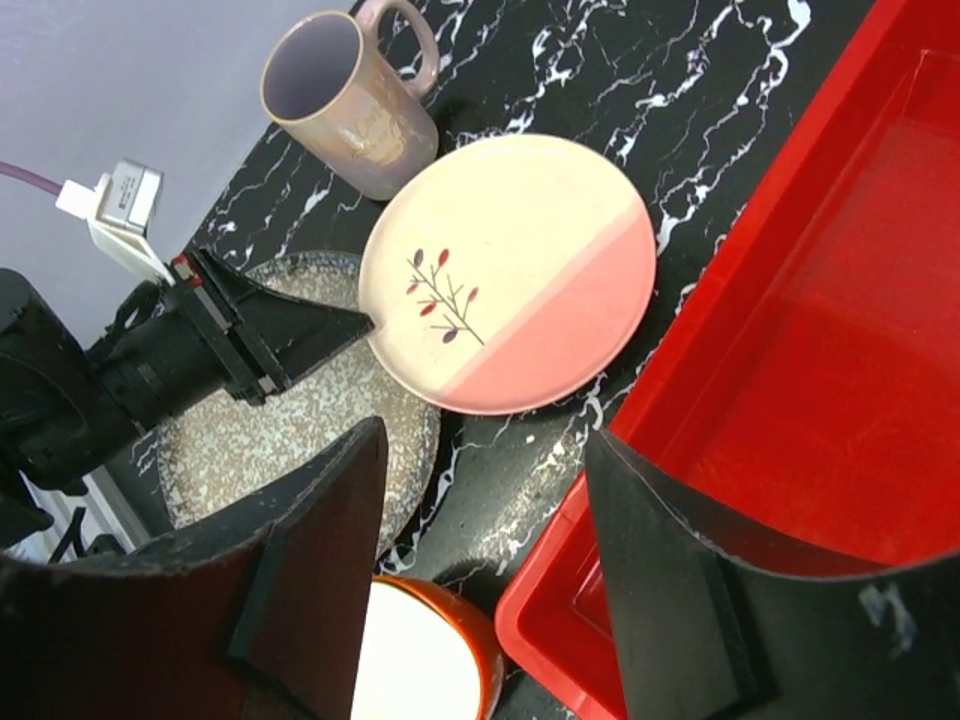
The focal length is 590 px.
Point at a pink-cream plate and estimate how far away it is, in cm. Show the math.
Pixel: (507, 269)
Edge pixels: (399, 381), (614, 167)
Size in the image = sqrt((614 - 399)**2 + (381 - 167)**2) = 303 px
True size ~ 20.5 cm
Depth = focal length * true size / size in the image = 590 * 20.5 / 303 = 39.9 cm
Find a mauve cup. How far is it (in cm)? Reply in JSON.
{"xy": [371, 141], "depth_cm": 41.8}
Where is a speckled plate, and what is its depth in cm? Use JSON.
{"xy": [221, 450], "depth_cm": 49.0}
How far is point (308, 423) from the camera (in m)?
0.461
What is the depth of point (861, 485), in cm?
31.4
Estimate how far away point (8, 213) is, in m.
0.515
